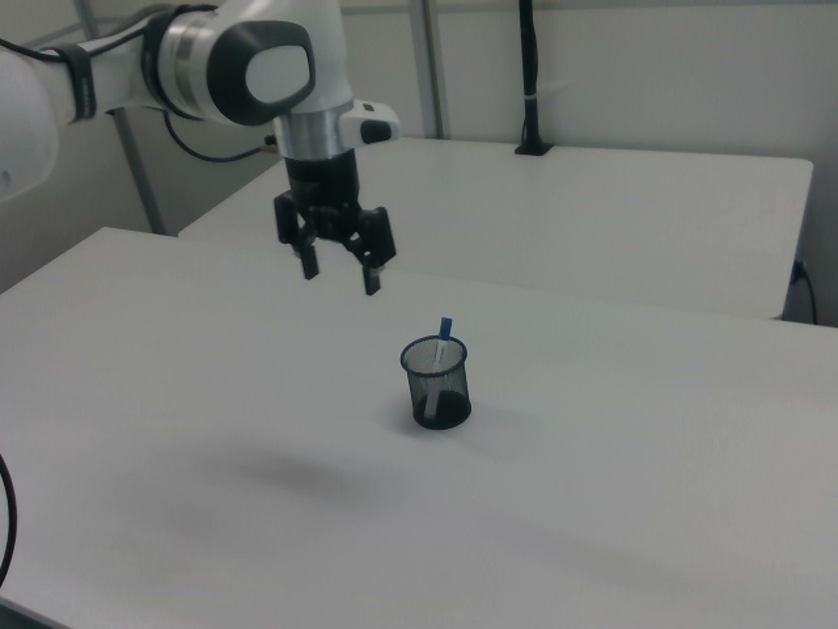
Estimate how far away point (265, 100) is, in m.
0.705
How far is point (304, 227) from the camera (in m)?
0.890
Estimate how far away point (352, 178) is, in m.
0.842
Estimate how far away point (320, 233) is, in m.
0.891
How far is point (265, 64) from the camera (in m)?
0.693
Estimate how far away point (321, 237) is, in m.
0.893
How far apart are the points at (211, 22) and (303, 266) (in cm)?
31.4
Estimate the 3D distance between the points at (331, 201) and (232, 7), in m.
0.214
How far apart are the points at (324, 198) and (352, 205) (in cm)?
3.5
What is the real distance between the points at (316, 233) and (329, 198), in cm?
7.3
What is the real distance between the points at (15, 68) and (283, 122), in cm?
27.5
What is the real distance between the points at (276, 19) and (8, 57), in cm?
23.4
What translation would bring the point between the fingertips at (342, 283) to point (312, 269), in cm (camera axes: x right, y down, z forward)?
-3.7, -1.8, 1.6
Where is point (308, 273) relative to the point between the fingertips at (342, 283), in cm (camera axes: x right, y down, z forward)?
-4.1, -1.3, 1.2
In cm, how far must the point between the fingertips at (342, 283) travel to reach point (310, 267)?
4.5
